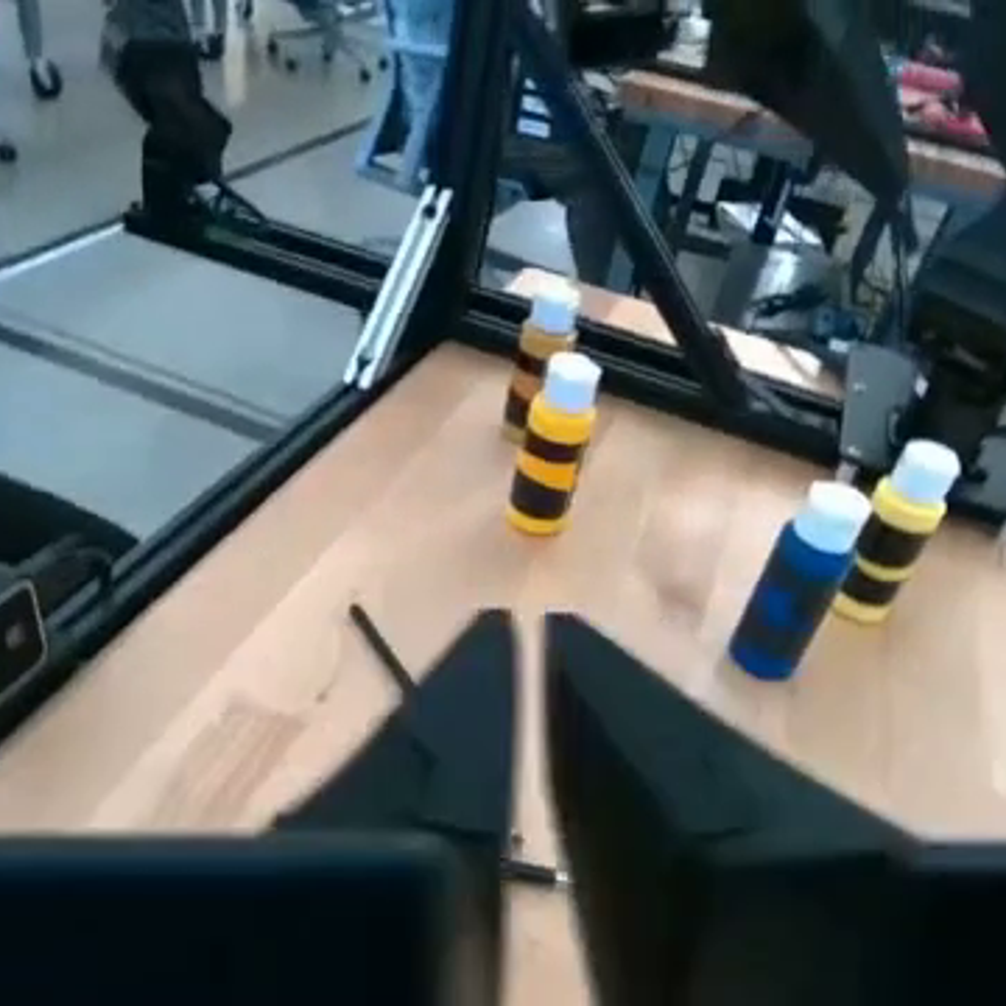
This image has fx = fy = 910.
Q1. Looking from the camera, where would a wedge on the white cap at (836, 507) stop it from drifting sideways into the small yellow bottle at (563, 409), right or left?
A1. left

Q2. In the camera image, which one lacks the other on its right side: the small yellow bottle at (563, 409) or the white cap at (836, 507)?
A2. the white cap

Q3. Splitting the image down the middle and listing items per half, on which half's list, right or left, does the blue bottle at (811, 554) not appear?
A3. left

